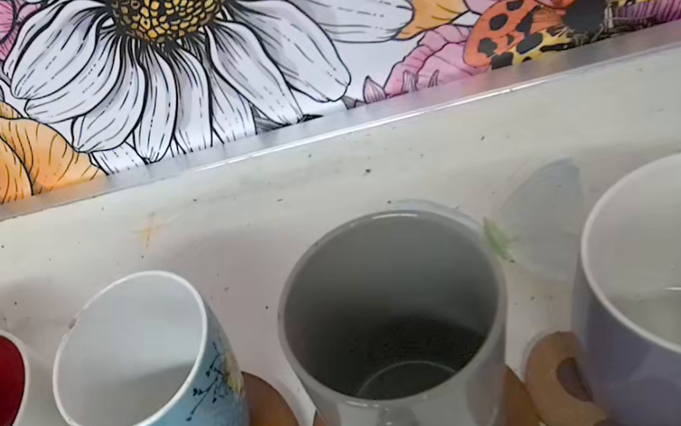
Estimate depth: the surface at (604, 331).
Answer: about 0.255 metres
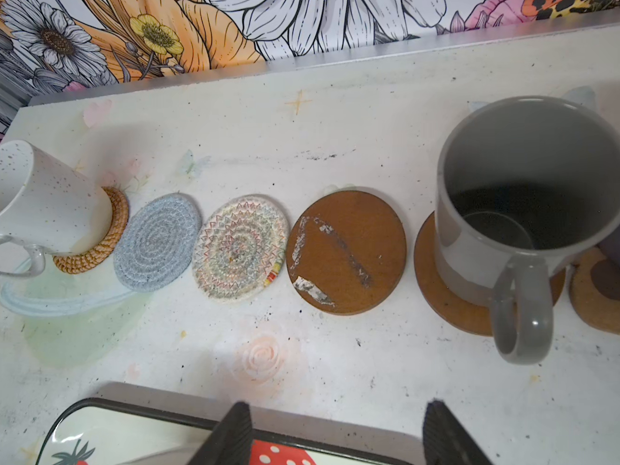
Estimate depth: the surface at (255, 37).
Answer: about 0.428 metres
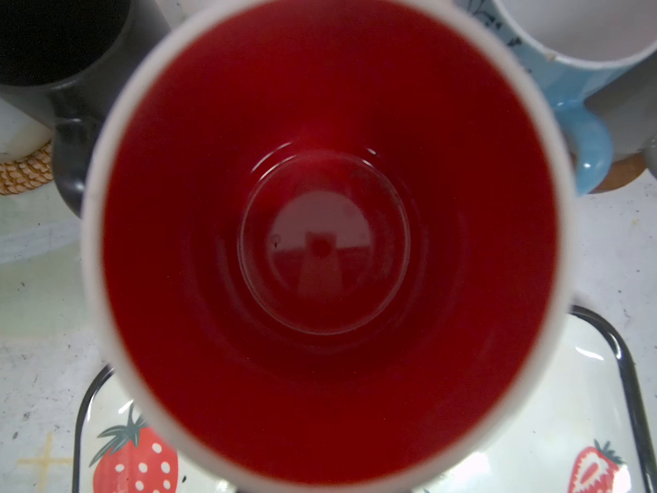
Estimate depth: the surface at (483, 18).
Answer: about 0.110 metres
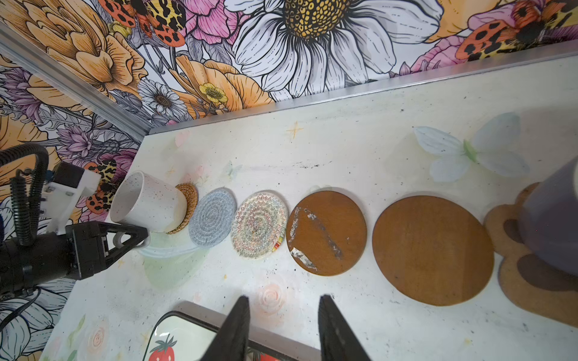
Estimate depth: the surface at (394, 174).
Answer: about 0.275 metres
